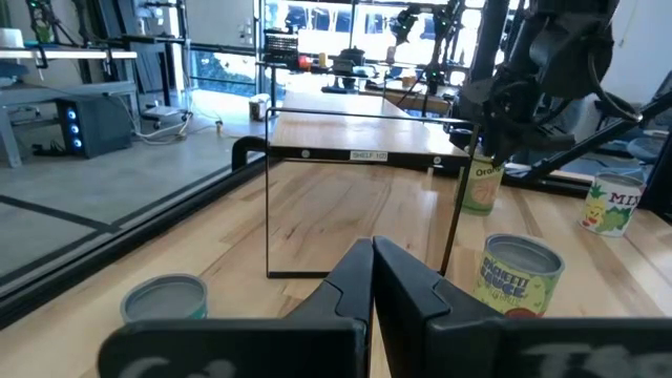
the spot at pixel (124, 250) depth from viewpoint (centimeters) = 38
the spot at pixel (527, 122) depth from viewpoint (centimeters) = 42
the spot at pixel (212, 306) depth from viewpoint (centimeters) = 32
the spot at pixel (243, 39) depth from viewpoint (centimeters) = 408
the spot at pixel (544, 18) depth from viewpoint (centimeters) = 38
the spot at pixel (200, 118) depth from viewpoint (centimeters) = 414
